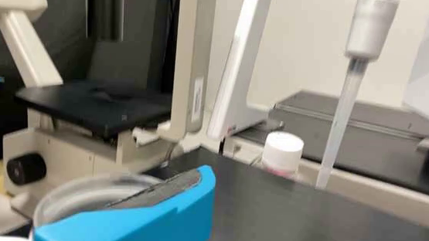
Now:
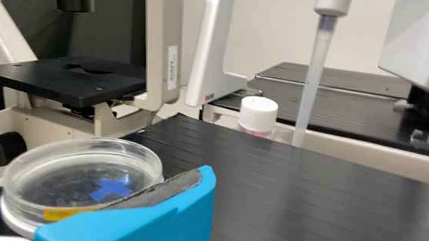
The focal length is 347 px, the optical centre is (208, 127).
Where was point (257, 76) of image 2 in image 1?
[277, 104]
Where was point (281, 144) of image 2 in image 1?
[303, 184]
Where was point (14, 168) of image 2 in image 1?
[44, 204]
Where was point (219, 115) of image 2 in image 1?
[240, 147]
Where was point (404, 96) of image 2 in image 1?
[428, 134]
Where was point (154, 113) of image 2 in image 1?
[176, 143]
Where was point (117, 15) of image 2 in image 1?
[138, 36]
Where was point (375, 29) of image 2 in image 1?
[395, 63]
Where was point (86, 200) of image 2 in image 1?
out of view
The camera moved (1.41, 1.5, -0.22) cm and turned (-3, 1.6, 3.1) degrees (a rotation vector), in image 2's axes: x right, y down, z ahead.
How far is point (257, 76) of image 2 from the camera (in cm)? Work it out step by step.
Same point in image 1: (277, 104)
Lens distortion: small
Without the rotation = (277, 104) rotated by (3, -1.6, -3.1) degrees = (265, 82)
Shift in x = 265 − 257 = 8 px, too small to triangulate
Estimated depth ≈ 64.4 cm
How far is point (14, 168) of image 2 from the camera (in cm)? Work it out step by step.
Same point in image 1: (44, 204)
Lens distortion: small
Without the rotation = (44, 204) rotated by (3, -1.6, -3.1) degrees = (38, 195)
Shift in y = 195 − 168 = 27 px
Pixels from centre = 195 − 127 = 68 px
Depth = (focal length × move down − pixels from centre × move ahead) ÷ shift = (347 × 1.5 − 68 × (-0.22)) ÷ 27 = (520.5 − (-14.96)) ÷ 27 = 535.46 ÷ 27 = 19.8 cm
